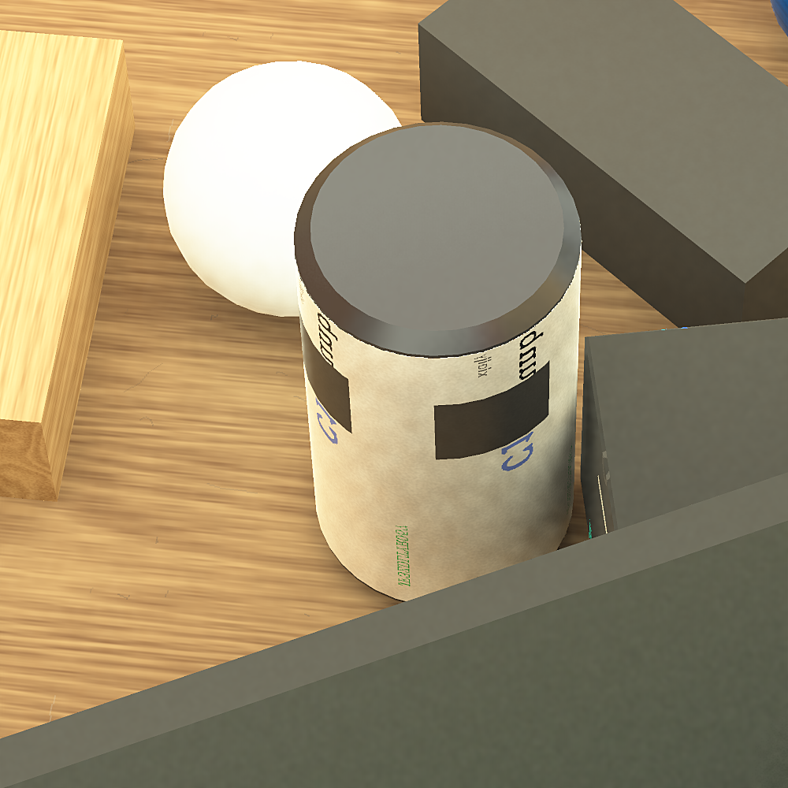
Prompt: Next, the distance between the can near (440,354) and the ball near (260,172). (in cm) Use a full sentence.
Response: A string stretched from the can near (440,354) to the ball near (260,172) would measure 11.8 cm.

Prompt: Report the depth value at the can near (440,354). (in cm) Use a full sentence.
Response: The camera is separated from the can near (440,354) by 78.7 cm.

Prompt: Farther one, pixel (693,648) or pixel (726,285)? Use a full sentence.
Response: In terms of distance to the camera, between pixel (693,648) and pixel (726,285) the larger belongs to pixel (726,285).

